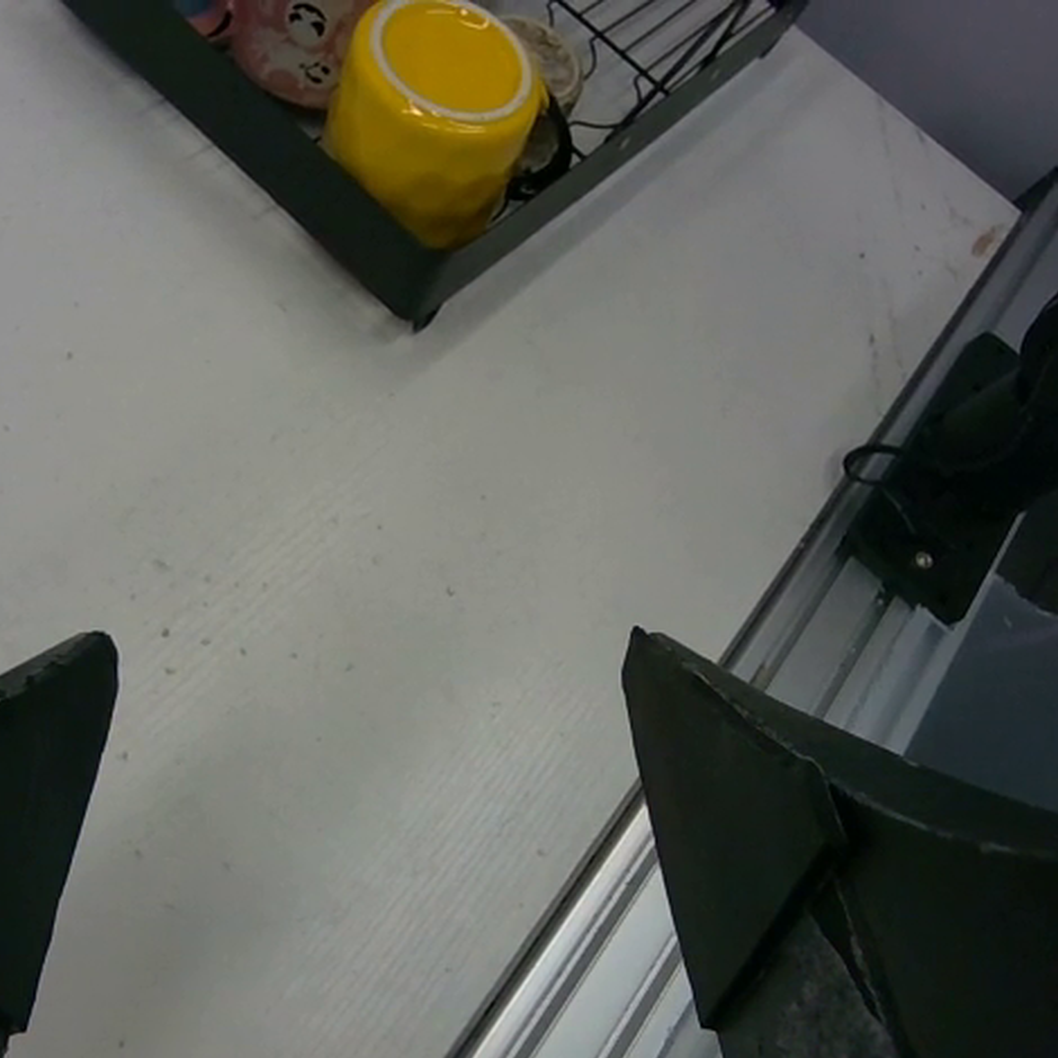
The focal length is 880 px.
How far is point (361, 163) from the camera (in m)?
0.38
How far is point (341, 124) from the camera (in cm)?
37.6
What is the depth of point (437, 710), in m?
0.37
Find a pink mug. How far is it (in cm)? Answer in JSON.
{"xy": [289, 43], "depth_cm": 40.8}
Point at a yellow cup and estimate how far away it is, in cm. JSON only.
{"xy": [437, 100], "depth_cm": 35.0}
